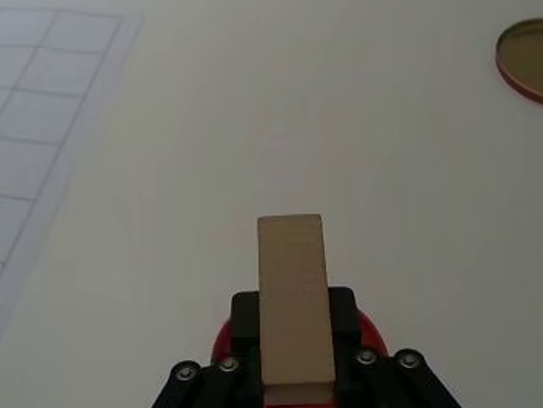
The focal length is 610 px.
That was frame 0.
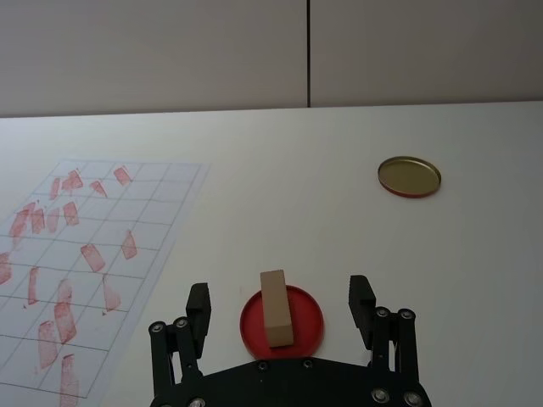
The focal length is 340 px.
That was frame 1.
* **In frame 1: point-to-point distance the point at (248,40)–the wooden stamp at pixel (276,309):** 347 millimetres
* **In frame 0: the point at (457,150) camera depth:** 291 millimetres
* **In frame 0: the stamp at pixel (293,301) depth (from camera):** 163 millimetres
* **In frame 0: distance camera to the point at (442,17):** 342 millimetres
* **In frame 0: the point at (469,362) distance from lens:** 234 millimetres
